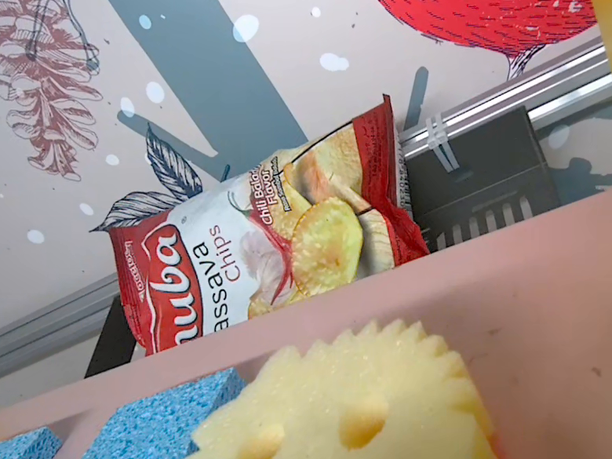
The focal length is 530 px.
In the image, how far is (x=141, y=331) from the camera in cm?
48.0

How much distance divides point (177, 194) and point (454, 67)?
0.946 ft

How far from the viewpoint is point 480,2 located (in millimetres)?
388

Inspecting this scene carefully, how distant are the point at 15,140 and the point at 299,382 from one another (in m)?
0.489

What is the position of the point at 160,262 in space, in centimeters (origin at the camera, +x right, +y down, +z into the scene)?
(-10.8, 2.4, 45.2)

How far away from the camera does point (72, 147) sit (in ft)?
1.822

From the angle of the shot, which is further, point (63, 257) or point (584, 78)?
point (63, 257)

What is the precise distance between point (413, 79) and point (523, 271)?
25.5 centimetres

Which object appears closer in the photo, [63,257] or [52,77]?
[52,77]

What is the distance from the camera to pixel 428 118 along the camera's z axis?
442 millimetres

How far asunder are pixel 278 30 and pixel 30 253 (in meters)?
0.358

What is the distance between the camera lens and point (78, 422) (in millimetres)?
356

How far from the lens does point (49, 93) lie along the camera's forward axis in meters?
0.535

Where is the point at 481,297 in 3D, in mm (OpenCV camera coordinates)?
(77, 28, 218)

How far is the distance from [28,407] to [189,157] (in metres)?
0.225

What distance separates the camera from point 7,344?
0.625m

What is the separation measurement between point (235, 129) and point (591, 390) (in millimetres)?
403

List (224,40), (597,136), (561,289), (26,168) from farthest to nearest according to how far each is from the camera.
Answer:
(26,168)
(224,40)
(597,136)
(561,289)

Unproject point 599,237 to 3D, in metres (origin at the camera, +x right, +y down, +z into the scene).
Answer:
(0.124, 0.003, 0.202)

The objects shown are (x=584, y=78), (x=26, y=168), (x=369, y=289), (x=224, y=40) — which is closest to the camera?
(x=369, y=289)

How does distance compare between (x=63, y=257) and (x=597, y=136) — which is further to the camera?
(x=63, y=257)

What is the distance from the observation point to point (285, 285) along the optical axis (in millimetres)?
395

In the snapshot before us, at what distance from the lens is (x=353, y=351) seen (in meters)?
0.168
